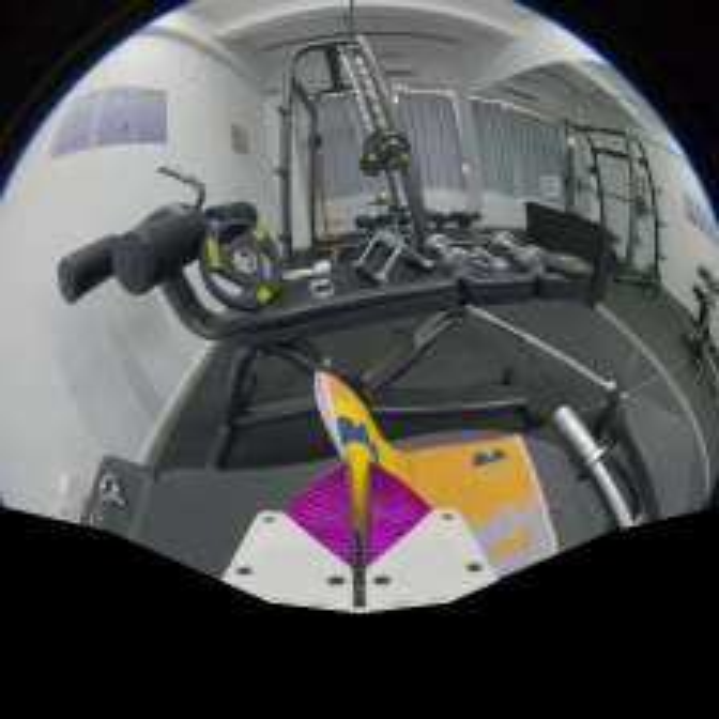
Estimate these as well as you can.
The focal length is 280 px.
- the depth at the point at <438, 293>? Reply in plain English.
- About 0.666 m from the camera.
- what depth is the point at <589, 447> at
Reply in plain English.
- 0.333 m from the camera.
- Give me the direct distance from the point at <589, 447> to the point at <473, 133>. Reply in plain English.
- It's about 4.924 m.
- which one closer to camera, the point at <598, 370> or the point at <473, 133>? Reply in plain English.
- That's the point at <598, 370>.
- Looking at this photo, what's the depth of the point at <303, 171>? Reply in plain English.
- 3.279 m from the camera.
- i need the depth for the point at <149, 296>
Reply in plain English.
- Roughly 1.092 m from the viewpoint.
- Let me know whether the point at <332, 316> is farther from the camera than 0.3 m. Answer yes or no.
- yes
